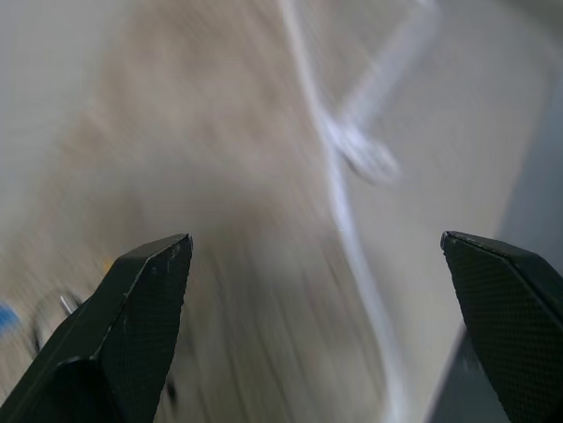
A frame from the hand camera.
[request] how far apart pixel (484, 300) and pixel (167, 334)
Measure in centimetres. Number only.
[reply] 7.2
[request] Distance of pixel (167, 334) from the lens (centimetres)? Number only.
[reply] 8.3
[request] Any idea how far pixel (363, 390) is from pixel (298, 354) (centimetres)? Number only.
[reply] 2.7
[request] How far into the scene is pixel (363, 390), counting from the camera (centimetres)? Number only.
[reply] 13.4
